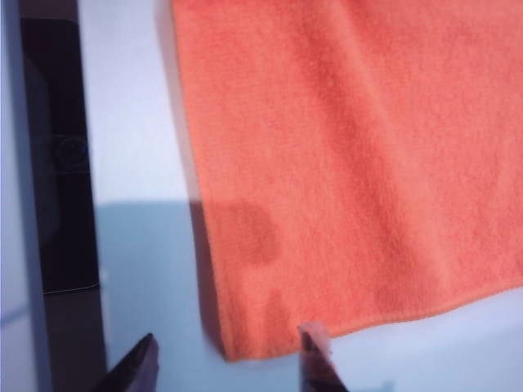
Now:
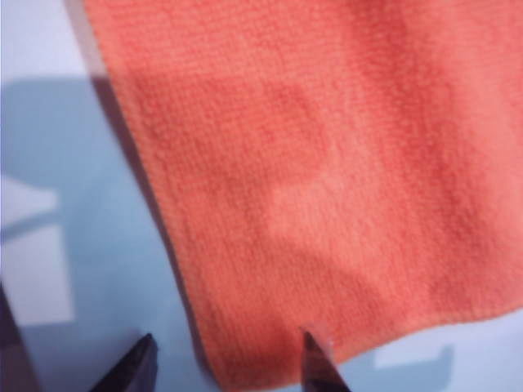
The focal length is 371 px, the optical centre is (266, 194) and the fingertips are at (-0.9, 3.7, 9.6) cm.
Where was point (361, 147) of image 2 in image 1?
[329, 193]
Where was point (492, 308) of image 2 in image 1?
[416, 310]
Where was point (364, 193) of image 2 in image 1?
[330, 223]
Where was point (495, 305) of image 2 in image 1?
[418, 308]
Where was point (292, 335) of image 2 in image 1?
[280, 320]
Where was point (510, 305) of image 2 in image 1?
[428, 308]
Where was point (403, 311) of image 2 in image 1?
[357, 311]
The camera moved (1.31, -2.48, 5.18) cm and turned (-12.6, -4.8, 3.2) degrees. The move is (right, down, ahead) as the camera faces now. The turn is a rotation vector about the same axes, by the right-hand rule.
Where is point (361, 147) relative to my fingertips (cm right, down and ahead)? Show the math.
In image 1: (329, 193)
Lens distortion: small
Corrected for the turn = (329, 193) rotated by (12.6, 4.8, -3.2) degrees = (361, 105)
Disparity in y = 105 - 147 = -42 px
Pixels from centre = 105 - 194 = -89 px
Depth = (focal length × move down - pixels from centre × move ahead) / disparity = (371 × (-2.48) - (-89) × 5.18) / (-42) = (-920.08 - (-461.02)) / (-42) = -459.06 / (-42) = 10.9 cm
Right of the camera = (x - centre x) × depth / focal length = (361 - 266) × 10.9 / 371 = 2.8 cm
Down from the camera = (y - centre y) × depth / focal length = (147 - 194) × 10.9 / 371 = -1.4 cm
Offset = (right, down, depth) - fingertips = (2.8, -1.4, 10.9) - (-0.9, 3.7, 9.6) = (3.7, -5.1, 1.3) cm
Between the fingers? no
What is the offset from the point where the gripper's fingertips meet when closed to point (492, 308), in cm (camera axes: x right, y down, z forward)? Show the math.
In image 1: (416, 310)
Lens distortion: small
Corrected for the turn = (416, 310) rotated by (12.6, 4.8, -3.2) degrees = (451, 218)
Disparity in y = 218 - 308 = -90 px
Pixels from centre = 218 - 194 = 24 px
Depth = (focal length × move down - pixels from centre × move ahead) / disparity = (371 × (-2.48) - 24 × 5.18) / (-90) = (-920.08 - 124.32) / (-90) = -1044.4 / (-90) = 11.6 cm
Right of the camera = (x - centre x) × depth / focal length = (492 - 266) × 11.6 / 371 = 7.1 cm
Down from the camera = (y - centre y) × depth / focal length = (308 - 194) × 11.6 / 371 = 3.6 cm
Offset = (right, down, depth) - fingertips = (7.1, 3.6, 11.6) - (-0.9, 3.7, 9.6) = (8.0, -0.1, 2.0) cm
Between the fingers? no
